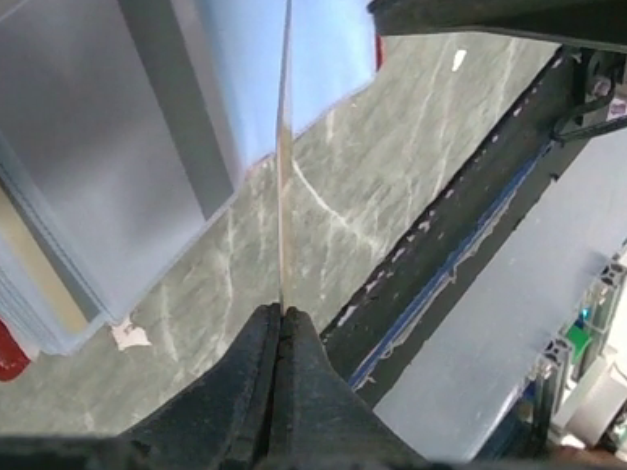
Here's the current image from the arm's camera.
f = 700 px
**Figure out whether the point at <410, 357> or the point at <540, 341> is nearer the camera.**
point at <410, 357>

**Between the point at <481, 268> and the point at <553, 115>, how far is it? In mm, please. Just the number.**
106

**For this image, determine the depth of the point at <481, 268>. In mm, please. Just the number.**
458

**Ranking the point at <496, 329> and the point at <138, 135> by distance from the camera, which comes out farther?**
point at <496, 329>

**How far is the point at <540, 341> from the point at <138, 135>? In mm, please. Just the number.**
690

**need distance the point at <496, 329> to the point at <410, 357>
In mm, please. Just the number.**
172

